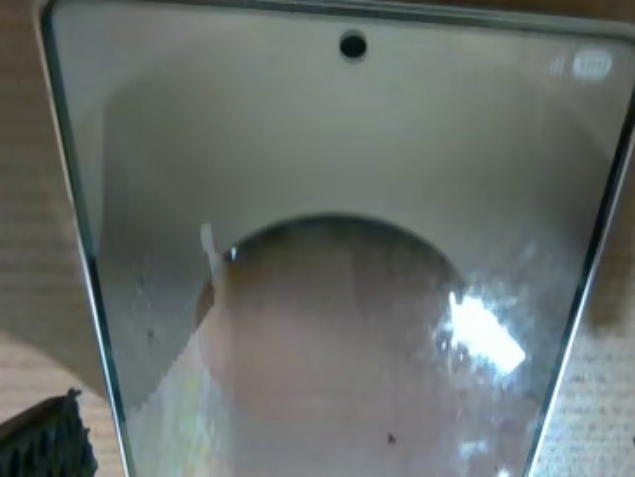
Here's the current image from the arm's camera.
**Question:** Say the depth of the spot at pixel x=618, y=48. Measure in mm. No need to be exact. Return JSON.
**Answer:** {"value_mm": 70}

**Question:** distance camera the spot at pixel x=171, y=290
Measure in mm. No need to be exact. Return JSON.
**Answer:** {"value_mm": 94}

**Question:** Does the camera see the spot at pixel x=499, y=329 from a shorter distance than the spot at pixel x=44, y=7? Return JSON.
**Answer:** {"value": false}

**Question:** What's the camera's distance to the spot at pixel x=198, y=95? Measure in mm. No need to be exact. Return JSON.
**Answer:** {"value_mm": 78}

